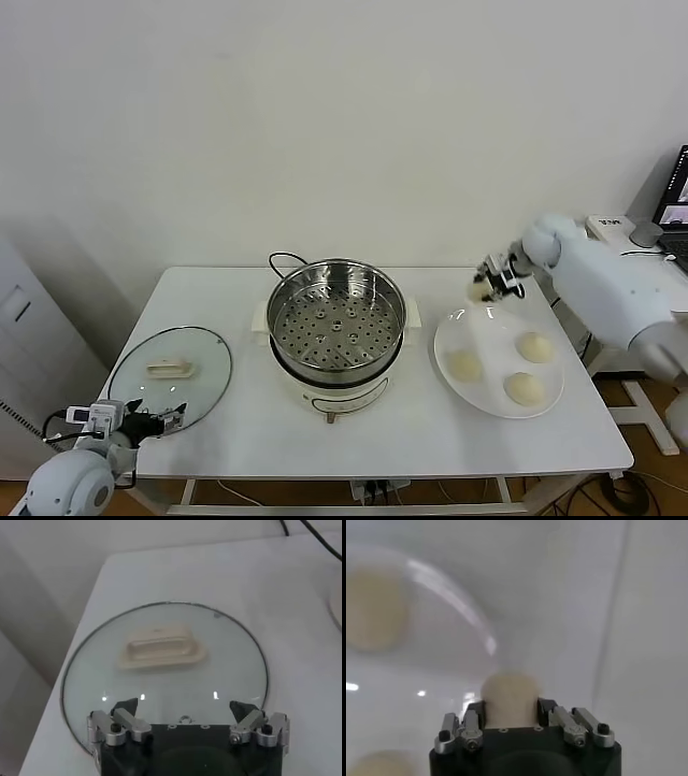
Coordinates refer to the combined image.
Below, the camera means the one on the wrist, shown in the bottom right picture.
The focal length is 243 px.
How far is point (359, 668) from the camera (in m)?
0.275
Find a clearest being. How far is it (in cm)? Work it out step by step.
Location: (365, 609)
Endpoints: (358, 648), (371, 571)
Size in pixels = √((371 - 358)² + (648 - 571)²) = 78 px
Actual size ≈ 8.7 cm
Depth = focal length · actual size / size in pixels = 243 · 8.7 / 78 = 27.1 cm
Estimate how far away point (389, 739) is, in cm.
29.3
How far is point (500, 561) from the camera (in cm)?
34.3
